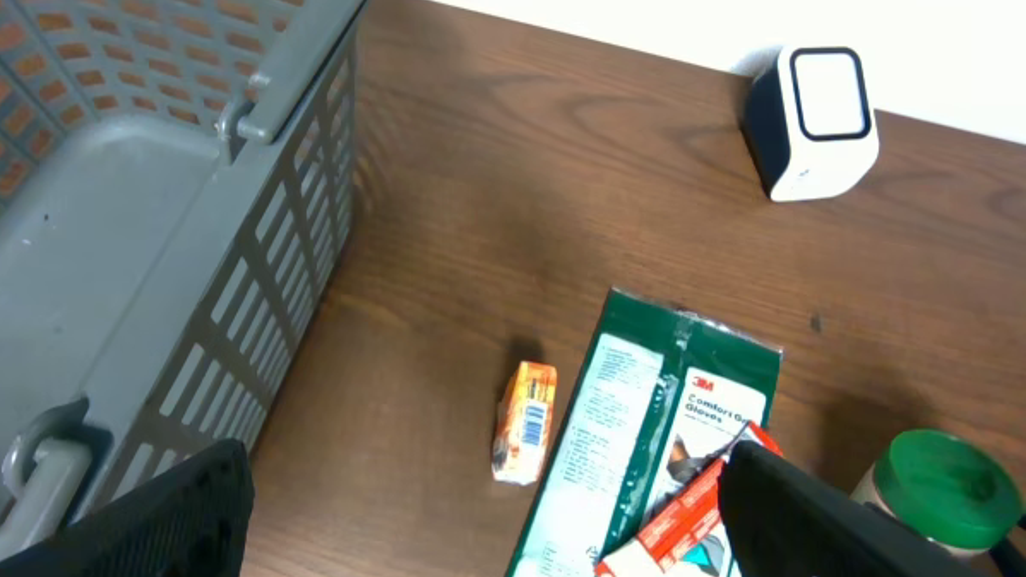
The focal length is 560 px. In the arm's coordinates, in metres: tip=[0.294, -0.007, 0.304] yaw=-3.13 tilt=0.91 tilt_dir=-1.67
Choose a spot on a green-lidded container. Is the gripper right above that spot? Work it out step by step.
Green-lidded container: at (936, 481)
Spot straight below the gripper: (414, 520)
Gap right in the picture ≈ 0.304 m
Gap up in the picture ≈ 0.019 m
Picture right, in the arm's axes = (cos(yaw), sin(yaw)) = (cos(-3.13), sin(-3.13)) = (-1.000, -0.012)
Picture up, in the arm's axes = (-sin(yaw), cos(yaw)) = (0.012, -1.000)
Move = gap right × picture right + gap up × picture up = 0.304 × (-1.000, -0.012) + 0.019 × (0.012, -1.000) = (-0.304, -0.023) m
New position = tip + move = (0.294, -0.007) + (-0.304, -0.023) = (-0.010, -0.030) m
Length of the move = √((-0.304)² + (-0.023)²) = 0.305 m
Lined up (within 0.02 m)? 0.305 ≥ 0.02, so no
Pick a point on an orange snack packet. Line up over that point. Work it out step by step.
Orange snack packet: at (521, 437)
Spot straight below the gripper: (414, 520)
Gap right in the picture ≈ 0.064 m
Gap up in the picture ≈ 0.048 m
Picture right, in the arm's axes = (cos(yaw), sin(yaw)) = (cos(-3.13), sin(-3.13)) = (-1.000, -0.012)
Picture up, in the arm's axes = (-sin(yaw), cos(yaw)) = (0.012, -1.000)
Move = gap right × picture right + gap up × picture up = 0.064 × (-1.000, -0.012) + 0.048 × (0.012, -1.000) = (-0.063, -0.049) m
New position = tip + move = (0.294, -0.007) + (-0.063, -0.049) = (0.231, -0.056) m
Length of the move = √((-0.063)² + (-0.049)²) = 0.080 m
Already lined up (within 0.02 m)? 0.080 ≥ 0.02, so no
